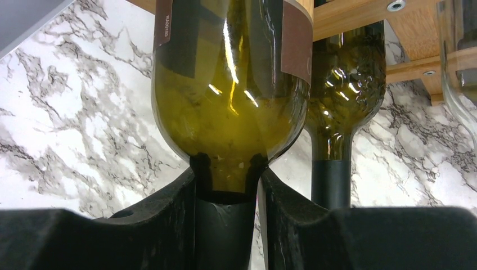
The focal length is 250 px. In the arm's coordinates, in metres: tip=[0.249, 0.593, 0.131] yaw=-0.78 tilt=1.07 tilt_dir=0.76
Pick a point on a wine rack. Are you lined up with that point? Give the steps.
Wine rack: at (370, 12)
Spot straight below the gripper: (231, 167)
Offset right in the image ~ 0.071 m
Offset up in the image ~ 0.076 m
Image right, in the arm's axes = (cos(yaw), sin(yaw)) = (cos(-0.78), sin(-0.78)) = (0.711, -0.703)
Image up, in the arm's axes = (-sin(yaw), cos(yaw)) = (0.703, 0.711)
Move = offset right * image right + offset up * image up = 0.071 * (0.711, -0.703) + 0.076 * (0.703, 0.711) = (0.104, 0.004) m
Goal = tip + move = (0.249, 0.593) + (0.104, 0.004) = (0.353, 0.597) m
Distance to move = sqrt(0.104**2 + 0.004**2) = 0.104 m
Lined up (within 0.02 m)? 0.104 >= 0.02, so no
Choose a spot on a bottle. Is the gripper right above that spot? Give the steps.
Bottle: at (232, 78)
Spot straight below the gripper: (231, 167)
Offset right in the image ~ 0.000 m
Offset up in the image ~ 0.034 m
Image right, in the arm's axes = (cos(yaw), sin(yaw)) = (cos(-0.78), sin(-0.78)) = (0.711, -0.703)
Image up, in the arm's axes = (-sin(yaw), cos(yaw)) = (0.703, 0.711)
Move = offset right * image right + offset up * image up = 0.000 * (0.711, -0.703) + 0.034 * (0.703, 0.711) = (0.024, 0.024) m
Goal = tip + move = (0.249, 0.593) + (0.024, 0.024) = (0.273, 0.617) m
Distance to move = sqrt(0.024**2 + 0.024**2) = 0.034 m
Lined up (within 0.02 m)? 0.034 >= 0.02, so no
